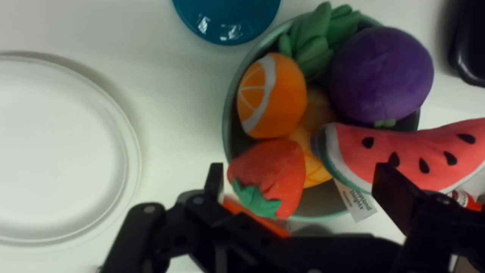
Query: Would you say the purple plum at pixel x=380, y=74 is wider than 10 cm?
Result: No
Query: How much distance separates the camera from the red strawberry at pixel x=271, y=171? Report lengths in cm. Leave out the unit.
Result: 16.7
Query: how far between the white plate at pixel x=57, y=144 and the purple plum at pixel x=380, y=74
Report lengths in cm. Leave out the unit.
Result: 26.6
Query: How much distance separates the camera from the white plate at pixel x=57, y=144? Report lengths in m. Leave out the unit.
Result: 0.248
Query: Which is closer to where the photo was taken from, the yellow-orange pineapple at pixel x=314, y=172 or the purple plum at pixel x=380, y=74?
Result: purple plum
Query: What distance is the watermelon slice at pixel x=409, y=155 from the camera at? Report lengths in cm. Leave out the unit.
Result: 16.8
